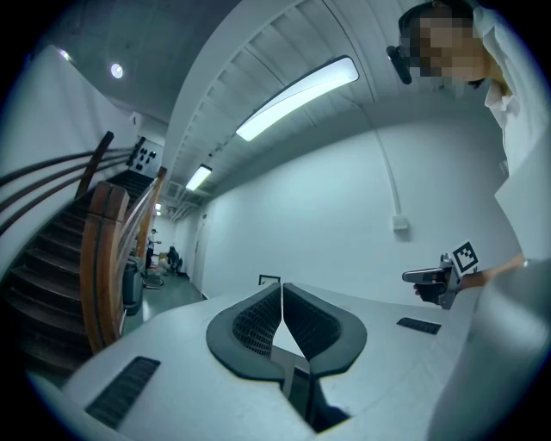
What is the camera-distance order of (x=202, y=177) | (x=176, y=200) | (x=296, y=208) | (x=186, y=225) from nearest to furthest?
(x=296, y=208)
(x=202, y=177)
(x=176, y=200)
(x=186, y=225)

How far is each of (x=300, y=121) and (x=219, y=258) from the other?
2.307 metres

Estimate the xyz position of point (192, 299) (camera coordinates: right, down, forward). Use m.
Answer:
(-1.679, 1.537, 1.994)

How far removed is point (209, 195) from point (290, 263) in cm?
298.6

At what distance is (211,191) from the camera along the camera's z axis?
321.3cm

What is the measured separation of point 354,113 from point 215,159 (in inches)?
87.18

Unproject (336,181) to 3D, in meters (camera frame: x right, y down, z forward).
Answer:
(0.477, -0.324, 1.031)

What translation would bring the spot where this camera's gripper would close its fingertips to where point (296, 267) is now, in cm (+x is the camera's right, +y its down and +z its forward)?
(13.5, 35.9, 96.4)

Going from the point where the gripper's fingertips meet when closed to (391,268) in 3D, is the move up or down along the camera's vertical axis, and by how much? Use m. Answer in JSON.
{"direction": "down", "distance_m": 0.248}

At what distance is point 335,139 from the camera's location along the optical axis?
1.128 m

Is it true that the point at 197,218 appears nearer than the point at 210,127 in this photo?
No

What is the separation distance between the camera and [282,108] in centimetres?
88.2

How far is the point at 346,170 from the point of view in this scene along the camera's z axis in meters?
0.988

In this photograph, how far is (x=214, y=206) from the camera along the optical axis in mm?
2755

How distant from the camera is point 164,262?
3316mm

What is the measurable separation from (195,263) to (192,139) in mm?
2726

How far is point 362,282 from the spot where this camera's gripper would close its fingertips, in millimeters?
885

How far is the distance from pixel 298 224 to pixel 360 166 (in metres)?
0.725

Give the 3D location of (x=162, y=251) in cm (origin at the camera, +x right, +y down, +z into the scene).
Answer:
(-424.9, 114.5, 369.9)

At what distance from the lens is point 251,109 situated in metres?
1.221

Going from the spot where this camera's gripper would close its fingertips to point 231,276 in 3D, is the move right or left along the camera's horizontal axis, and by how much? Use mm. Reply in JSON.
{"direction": "left", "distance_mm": 686}

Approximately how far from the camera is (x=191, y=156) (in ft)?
6.561

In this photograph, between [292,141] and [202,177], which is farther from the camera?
[202,177]

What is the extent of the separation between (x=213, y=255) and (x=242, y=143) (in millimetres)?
1980

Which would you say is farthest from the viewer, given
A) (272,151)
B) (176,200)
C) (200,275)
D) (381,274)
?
(176,200)

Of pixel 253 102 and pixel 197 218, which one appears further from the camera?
pixel 197 218

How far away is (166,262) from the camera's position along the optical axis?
3.333m
